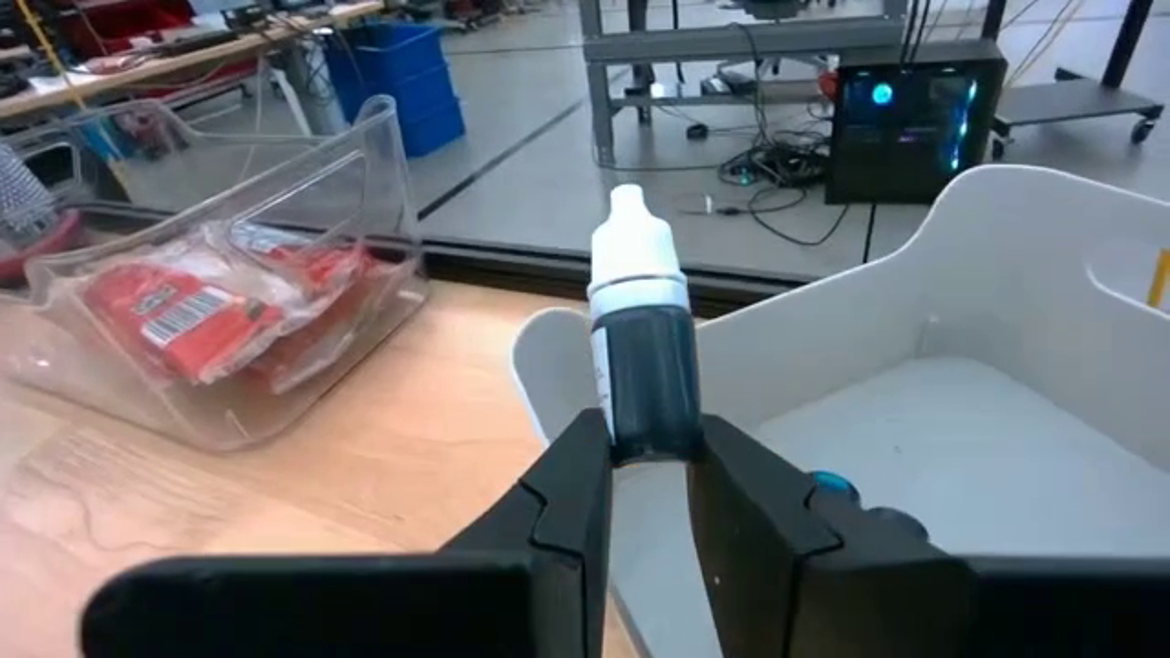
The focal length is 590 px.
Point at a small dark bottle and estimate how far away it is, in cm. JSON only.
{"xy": [640, 304], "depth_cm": 10.2}
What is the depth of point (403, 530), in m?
0.213
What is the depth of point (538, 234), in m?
2.259
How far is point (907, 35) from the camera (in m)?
2.070
